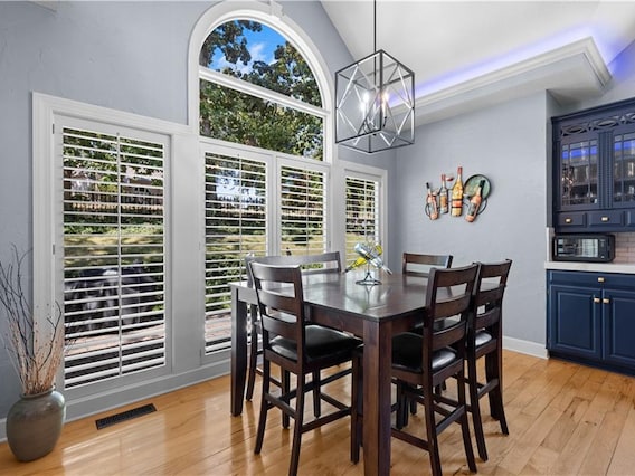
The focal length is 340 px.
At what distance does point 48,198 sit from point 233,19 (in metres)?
2.29

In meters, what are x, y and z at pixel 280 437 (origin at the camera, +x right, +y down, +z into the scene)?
(-0.23, 1.24, 2.12)

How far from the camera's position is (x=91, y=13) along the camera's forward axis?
2.42 meters

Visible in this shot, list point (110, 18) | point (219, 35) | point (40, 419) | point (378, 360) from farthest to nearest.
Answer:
point (219, 35) > point (110, 18) > point (40, 419) > point (378, 360)

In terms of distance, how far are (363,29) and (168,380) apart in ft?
13.5

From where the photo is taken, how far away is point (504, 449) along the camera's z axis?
193 cm

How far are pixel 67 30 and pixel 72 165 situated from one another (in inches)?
35.2

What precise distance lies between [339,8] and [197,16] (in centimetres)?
172

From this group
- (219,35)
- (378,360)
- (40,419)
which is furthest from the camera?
(219,35)

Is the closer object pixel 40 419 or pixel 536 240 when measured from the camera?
pixel 40 419

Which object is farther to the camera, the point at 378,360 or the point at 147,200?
the point at 147,200

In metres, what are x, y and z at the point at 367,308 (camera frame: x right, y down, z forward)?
(0.23, 0.33, 1.58)

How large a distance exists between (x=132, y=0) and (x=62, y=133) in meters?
1.15

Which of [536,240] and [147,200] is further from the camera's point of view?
[536,240]

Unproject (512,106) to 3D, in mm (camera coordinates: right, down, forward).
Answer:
(2133, -1435, 3630)

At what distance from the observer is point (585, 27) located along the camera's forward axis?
2961mm

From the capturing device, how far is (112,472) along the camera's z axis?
185cm

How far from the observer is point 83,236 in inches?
94.3

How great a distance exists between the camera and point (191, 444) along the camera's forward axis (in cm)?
207

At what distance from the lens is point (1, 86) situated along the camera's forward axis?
2.13 meters

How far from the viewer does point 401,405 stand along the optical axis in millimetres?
2087

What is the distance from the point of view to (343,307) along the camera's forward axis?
161 cm

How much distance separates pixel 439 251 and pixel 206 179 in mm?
2949
